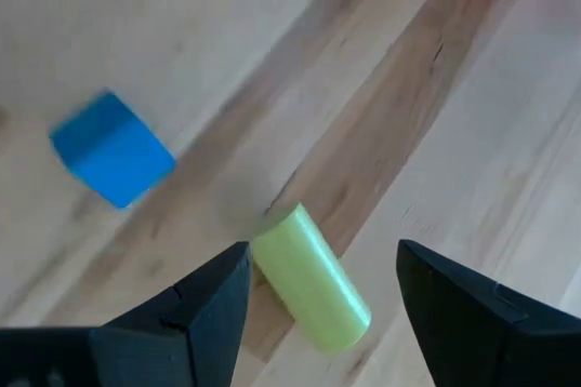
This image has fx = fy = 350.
Query: Would 'it's to the left of the light green cylinder at pixel (309, 280)' be a correct hint for locating the blue cube at pixel (110, 148) in this photo?
Result: Yes.
Query: In the camera's view, would moving the gripper a little to the right bring it sideways nearer to the blue cube at pixel (110, 148)?
Result: No.
